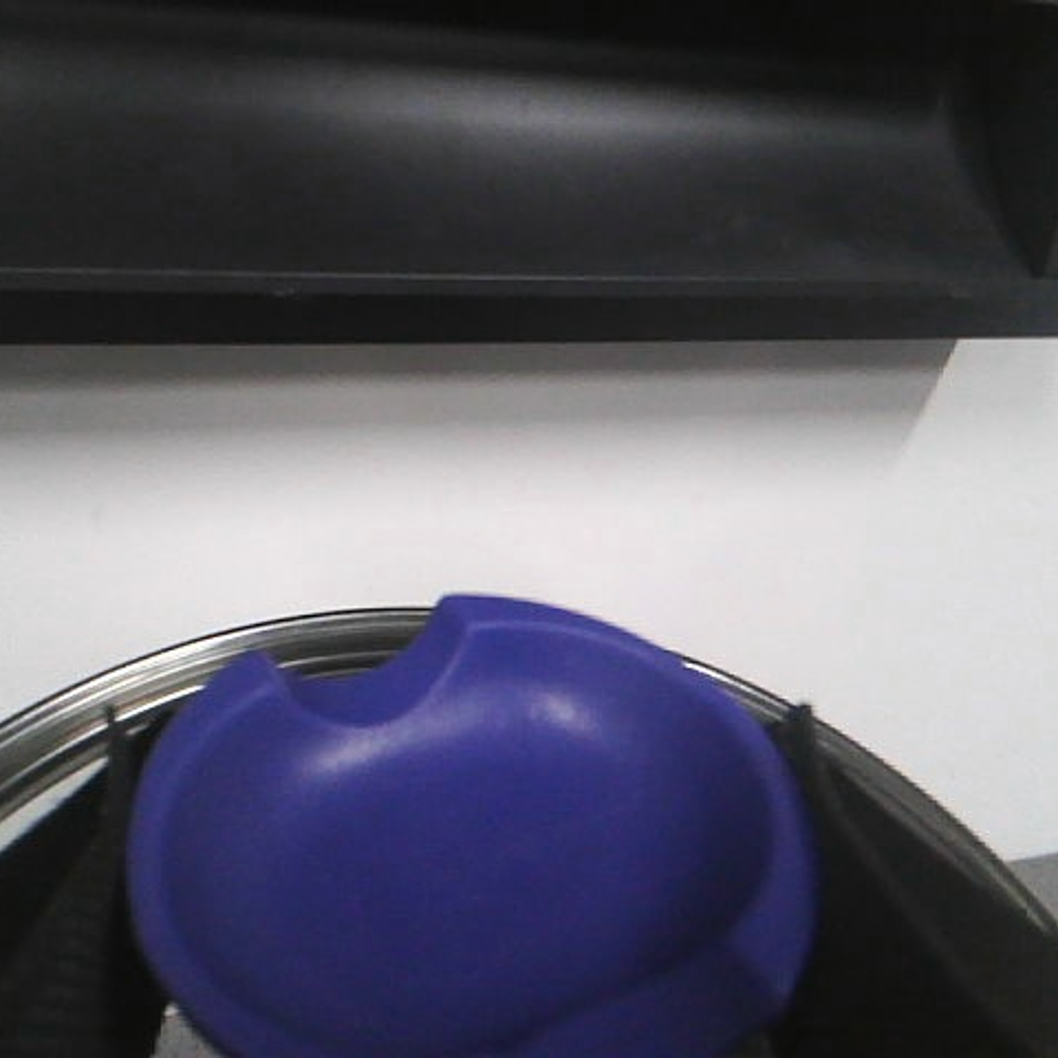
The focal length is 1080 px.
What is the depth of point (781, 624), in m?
0.50
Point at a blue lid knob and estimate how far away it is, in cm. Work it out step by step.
Pixel: (514, 838)
Edge pixels: (133, 827), (807, 827)
Span in the image = 807 - 133 = 674 px
Physical span: about 5.6 cm
Distance = focal length * physical span / span in the image = 1080 * 5.6 / 674 = 9.0 cm
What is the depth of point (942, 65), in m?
0.41
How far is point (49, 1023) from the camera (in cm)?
7.2
